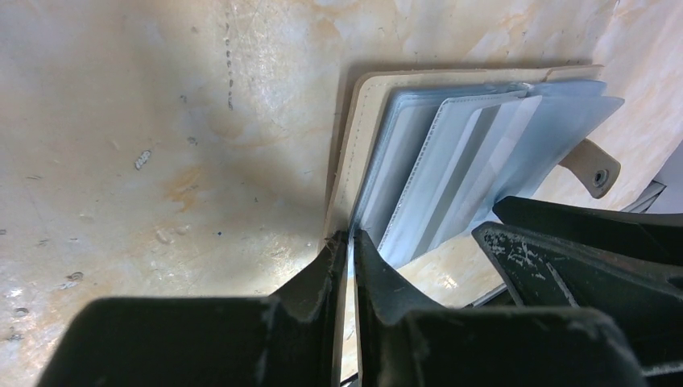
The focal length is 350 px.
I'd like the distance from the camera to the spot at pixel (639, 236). 164 millimeters
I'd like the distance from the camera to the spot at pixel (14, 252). 85 millimeters
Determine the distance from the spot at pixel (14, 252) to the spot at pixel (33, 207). 14 millimeters
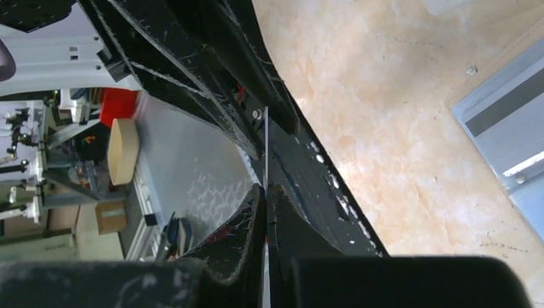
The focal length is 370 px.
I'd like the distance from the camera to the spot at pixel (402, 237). 337 millimeters
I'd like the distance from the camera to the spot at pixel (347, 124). 381 millimeters
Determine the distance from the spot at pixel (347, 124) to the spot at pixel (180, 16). 242 millimeters
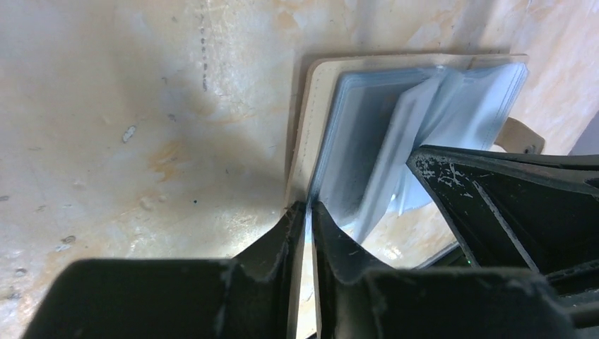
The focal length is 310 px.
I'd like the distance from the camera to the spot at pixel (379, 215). 189 millimeters
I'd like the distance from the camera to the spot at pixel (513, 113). 233 millimeters
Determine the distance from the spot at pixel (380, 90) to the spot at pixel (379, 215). 85 millimeters
